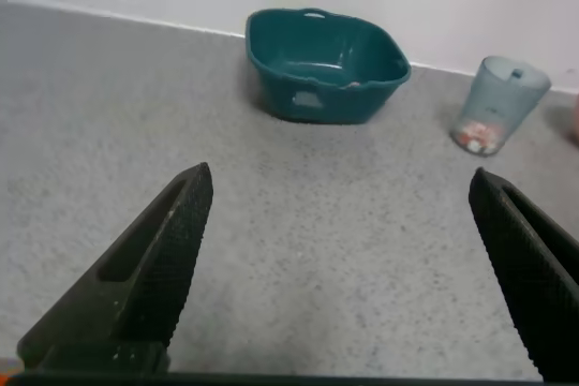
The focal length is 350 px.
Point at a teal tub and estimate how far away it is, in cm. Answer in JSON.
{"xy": [329, 60], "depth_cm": 56.4}
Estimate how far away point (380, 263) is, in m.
0.326
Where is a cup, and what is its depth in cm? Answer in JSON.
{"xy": [510, 85], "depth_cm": 42.3}
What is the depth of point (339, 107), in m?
0.435
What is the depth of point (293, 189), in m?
0.374
